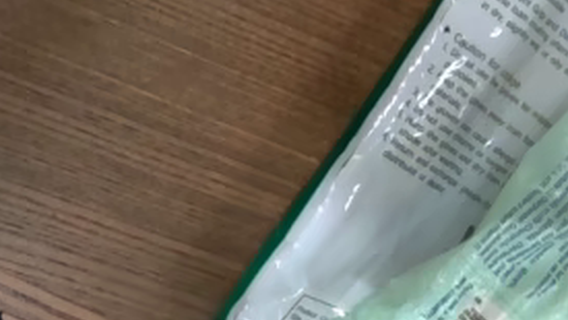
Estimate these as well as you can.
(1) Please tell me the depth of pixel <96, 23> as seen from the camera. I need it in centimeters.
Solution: 18.6 centimeters
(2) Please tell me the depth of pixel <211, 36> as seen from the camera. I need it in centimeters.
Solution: 18.6 centimeters
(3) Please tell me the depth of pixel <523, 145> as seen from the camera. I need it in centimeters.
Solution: 17.7 centimeters
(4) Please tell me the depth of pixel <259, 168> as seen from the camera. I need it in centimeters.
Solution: 19.3 centimeters
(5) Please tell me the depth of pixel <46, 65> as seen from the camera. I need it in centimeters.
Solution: 18.7 centimeters
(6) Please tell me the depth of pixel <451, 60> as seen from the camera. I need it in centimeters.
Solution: 17.1 centimeters
